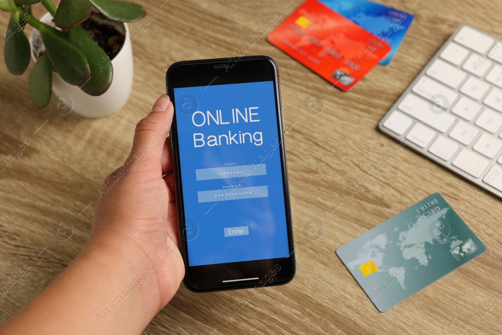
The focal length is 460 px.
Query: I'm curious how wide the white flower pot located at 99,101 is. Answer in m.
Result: Probably around 0.074 m.
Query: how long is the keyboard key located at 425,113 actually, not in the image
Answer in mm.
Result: Looks like 39 mm.
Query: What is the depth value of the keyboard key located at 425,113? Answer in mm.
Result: Around 342 mm.
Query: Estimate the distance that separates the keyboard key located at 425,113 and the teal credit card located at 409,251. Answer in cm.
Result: Just about 10.2 cm.
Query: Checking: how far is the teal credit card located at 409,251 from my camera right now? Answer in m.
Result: Estimated at 0.319 m.
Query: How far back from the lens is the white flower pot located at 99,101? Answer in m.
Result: 0.333 m.
